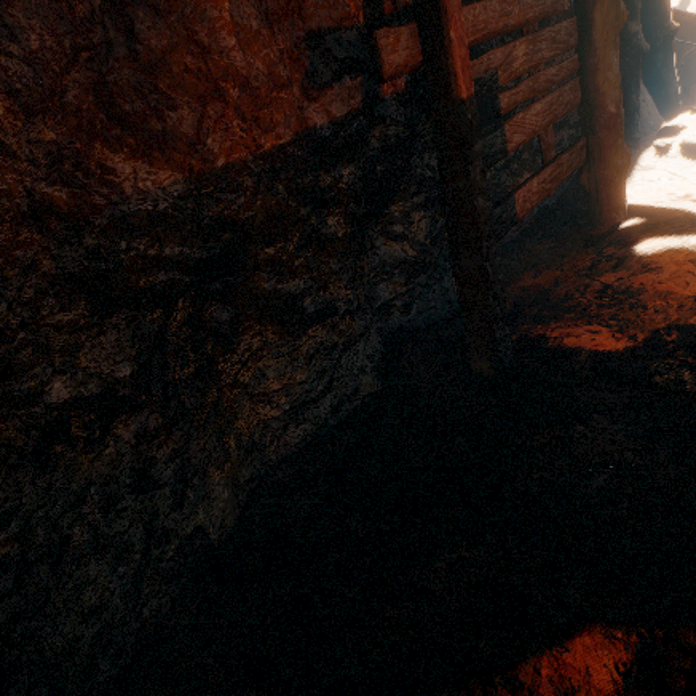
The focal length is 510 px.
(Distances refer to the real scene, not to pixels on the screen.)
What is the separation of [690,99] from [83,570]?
10.7 meters

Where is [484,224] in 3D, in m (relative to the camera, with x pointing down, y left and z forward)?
(-0.80, -0.86, 3.42)

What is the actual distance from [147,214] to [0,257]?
0.73m

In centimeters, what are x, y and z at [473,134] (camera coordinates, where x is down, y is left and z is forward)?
(-128, -73, 315)

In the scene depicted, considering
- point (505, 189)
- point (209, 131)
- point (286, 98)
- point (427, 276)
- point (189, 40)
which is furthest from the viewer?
point (505, 189)

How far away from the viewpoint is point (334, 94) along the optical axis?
3057mm

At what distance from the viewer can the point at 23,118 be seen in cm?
187

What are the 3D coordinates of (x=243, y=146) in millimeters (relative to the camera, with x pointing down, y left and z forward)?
(-1066, 562, 2631)

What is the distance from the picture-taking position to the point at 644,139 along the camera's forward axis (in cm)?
708

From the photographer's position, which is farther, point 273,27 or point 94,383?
point 273,27

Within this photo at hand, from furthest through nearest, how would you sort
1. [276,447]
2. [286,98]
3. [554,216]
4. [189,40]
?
1. [554,216]
2. [276,447]
3. [286,98]
4. [189,40]

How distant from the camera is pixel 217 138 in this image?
2.52 meters

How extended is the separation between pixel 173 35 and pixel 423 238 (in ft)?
8.89

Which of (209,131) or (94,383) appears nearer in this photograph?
(94,383)

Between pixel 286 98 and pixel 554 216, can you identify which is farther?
pixel 554 216

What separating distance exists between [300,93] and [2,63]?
158 centimetres

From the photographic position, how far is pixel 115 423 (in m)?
2.41

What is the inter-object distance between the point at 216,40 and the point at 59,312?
4.80 feet

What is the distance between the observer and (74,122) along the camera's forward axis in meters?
2.05

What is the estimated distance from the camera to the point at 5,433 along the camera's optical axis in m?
1.99

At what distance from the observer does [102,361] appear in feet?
7.71

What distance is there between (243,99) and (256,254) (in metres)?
0.85

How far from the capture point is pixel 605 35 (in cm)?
459
